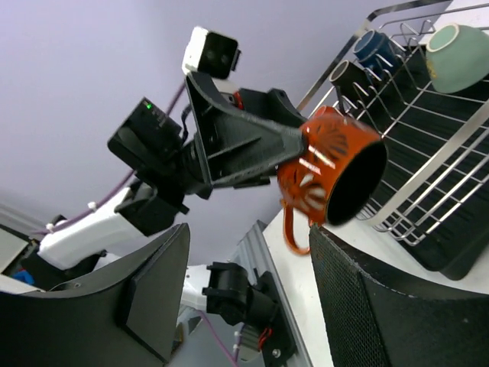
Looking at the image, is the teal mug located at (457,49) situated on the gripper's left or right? Hmm, right.
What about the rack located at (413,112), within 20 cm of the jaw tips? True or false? False
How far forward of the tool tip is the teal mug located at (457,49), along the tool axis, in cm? Looks like 29.6 cm.
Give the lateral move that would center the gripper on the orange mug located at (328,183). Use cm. From here, 5.1 cm to the right.
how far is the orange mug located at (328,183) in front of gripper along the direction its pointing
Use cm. Approximately 4.3 cm.
